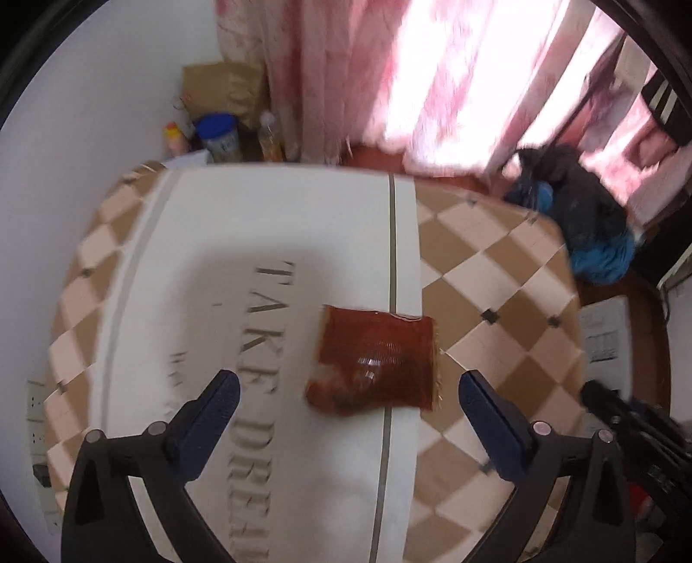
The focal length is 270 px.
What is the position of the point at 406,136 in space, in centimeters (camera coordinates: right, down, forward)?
(19.7, -53.4, 77.7)

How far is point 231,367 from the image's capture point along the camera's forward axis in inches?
6.36

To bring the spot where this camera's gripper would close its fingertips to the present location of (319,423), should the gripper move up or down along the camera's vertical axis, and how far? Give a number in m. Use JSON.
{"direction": "down", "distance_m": 0.047}

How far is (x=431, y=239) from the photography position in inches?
8.33

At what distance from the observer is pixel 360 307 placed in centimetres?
18.4

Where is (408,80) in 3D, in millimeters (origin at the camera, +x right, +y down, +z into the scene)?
(174, -624, 578)

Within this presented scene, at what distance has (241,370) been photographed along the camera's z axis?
16.2 cm

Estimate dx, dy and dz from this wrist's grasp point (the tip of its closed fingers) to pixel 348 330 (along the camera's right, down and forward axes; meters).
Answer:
(0.000, -0.013, 0.032)

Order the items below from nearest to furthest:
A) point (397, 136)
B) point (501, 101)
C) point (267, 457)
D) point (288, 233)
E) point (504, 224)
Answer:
point (267, 457) → point (288, 233) → point (504, 224) → point (501, 101) → point (397, 136)

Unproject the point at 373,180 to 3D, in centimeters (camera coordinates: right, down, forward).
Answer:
(2.3, -10.5, 23.0)

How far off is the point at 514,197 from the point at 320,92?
2.423 ft

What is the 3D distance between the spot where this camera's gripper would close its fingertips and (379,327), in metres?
0.04

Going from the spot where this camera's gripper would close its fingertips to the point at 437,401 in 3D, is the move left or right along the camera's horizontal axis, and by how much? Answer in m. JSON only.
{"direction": "right", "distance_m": 0.061}

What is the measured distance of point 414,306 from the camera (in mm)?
188

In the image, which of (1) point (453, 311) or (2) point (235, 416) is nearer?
(2) point (235, 416)

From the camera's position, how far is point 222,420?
0.08 meters

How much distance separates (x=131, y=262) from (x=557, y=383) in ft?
1.31

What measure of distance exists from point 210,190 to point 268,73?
1.966ft

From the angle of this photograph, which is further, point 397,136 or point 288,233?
point 397,136

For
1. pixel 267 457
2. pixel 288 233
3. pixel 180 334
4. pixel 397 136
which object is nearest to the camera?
pixel 267 457

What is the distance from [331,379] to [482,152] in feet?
3.01

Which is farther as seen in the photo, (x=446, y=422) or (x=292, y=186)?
(x=292, y=186)

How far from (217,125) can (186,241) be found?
702 mm

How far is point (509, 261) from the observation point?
0.21m

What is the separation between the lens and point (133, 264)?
0.18m

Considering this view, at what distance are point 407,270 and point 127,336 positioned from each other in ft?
0.76

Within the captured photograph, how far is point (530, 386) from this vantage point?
0.566 ft
